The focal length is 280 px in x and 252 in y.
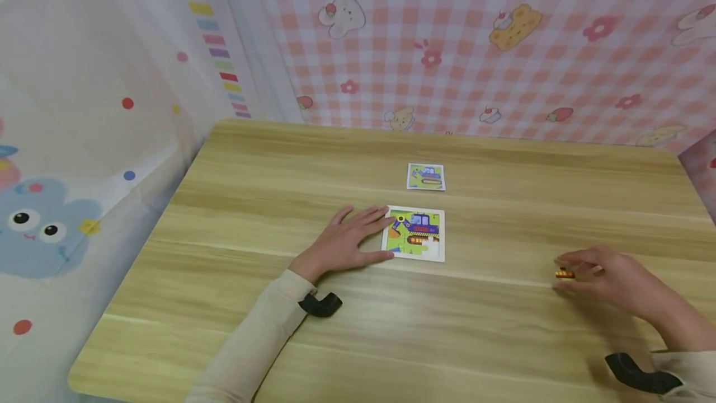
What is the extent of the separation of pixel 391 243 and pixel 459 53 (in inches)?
14.70

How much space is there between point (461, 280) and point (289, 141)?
0.474 meters

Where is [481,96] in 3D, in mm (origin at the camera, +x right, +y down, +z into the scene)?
(229, -221, 529)

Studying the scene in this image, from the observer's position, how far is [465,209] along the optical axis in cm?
52.3

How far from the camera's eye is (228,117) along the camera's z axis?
2.182ft

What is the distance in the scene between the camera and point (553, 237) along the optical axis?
0.484 m

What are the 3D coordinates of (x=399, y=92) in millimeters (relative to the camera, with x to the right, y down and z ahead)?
(77, -240, 557)

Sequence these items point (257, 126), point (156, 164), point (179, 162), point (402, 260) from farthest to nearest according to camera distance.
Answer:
1. point (257, 126)
2. point (179, 162)
3. point (156, 164)
4. point (402, 260)

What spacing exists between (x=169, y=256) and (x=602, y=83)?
823mm

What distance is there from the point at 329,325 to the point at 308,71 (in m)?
0.493

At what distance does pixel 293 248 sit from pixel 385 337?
221 millimetres

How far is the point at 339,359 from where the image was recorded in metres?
0.396

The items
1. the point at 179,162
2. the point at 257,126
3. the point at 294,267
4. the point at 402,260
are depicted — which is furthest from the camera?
the point at 257,126

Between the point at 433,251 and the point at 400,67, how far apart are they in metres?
0.372

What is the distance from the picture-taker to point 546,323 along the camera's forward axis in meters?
0.418

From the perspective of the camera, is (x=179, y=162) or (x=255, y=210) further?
(x=179, y=162)

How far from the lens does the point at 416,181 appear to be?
0.566m

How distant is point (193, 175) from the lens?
1.918 feet

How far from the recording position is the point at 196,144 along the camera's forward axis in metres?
0.632

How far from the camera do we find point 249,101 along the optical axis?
618 mm

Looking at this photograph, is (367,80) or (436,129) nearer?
(367,80)

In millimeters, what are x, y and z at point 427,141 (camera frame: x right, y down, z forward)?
(149, -150, 628)

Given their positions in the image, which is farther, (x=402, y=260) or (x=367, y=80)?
(x=367, y=80)
